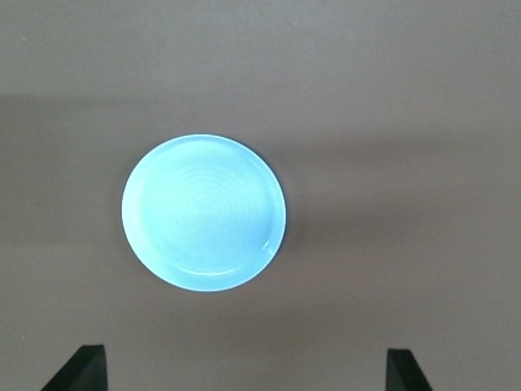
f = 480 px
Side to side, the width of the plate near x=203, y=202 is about 18.8 cm.
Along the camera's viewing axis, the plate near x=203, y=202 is 55.1 cm out.
